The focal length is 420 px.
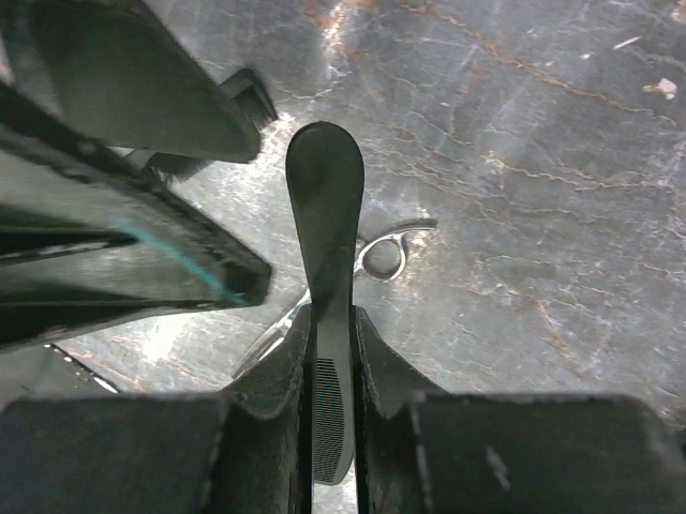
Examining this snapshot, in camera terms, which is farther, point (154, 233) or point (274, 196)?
point (274, 196)

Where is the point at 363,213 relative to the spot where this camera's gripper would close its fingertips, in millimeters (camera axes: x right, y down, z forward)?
(13, -43, 59)

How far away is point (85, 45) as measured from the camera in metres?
0.121

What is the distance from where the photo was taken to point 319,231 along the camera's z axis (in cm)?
12.5

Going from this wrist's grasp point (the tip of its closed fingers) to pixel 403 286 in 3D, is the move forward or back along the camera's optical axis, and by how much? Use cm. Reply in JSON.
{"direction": "forward", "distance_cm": 7.0}

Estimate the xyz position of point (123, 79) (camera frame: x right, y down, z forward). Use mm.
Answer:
(-68, -56, 129)

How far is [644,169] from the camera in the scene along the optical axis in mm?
169

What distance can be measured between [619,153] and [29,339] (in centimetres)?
20.6

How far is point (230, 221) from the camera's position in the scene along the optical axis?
0.229 metres

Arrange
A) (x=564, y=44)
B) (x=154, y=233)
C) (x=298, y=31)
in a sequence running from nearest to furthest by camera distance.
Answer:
1. (x=154, y=233)
2. (x=564, y=44)
3. (x=298, y=31)

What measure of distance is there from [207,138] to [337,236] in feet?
0.205

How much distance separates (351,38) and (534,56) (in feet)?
0.242

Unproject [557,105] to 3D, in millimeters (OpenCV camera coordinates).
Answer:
(87, -61, 167)

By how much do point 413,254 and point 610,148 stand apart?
0.311 feet

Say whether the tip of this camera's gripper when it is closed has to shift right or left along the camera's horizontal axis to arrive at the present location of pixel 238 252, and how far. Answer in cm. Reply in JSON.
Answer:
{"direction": "left", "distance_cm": 2.2}

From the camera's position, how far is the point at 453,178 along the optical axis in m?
0.189

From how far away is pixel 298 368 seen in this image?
0.298 feet

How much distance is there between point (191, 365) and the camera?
28.7cm

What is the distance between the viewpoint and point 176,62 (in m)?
0.129

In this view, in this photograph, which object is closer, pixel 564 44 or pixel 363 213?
pixel 564 44

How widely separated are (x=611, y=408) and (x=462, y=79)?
6.50 inches

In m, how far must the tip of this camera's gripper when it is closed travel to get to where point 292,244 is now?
0.085

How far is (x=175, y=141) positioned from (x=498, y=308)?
0.546ft

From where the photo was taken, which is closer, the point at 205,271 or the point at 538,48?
the point at 205,271

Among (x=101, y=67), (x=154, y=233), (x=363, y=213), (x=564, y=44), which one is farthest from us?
(x=363, y=213)

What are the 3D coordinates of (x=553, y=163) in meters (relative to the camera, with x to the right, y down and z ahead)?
(0.090, -0.040, 0.176)

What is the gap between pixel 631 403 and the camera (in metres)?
0.034
